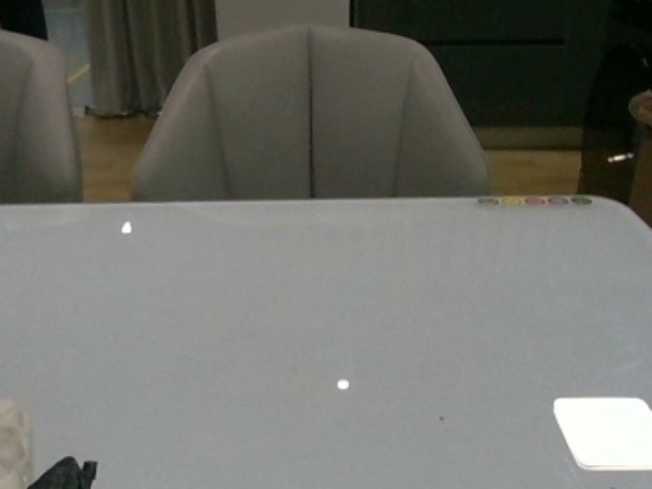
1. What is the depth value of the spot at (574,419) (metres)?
Its depth is about 0.522 metres.
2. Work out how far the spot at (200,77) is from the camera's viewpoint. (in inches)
Maybe 37.7 inches.
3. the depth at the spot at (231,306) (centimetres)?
66.8 centimetres, roughly.
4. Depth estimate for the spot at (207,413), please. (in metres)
The depth is 0.524 metres.
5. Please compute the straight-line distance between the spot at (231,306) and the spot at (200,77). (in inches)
Approximately 16.0 inches.
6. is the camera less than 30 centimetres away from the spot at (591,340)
No
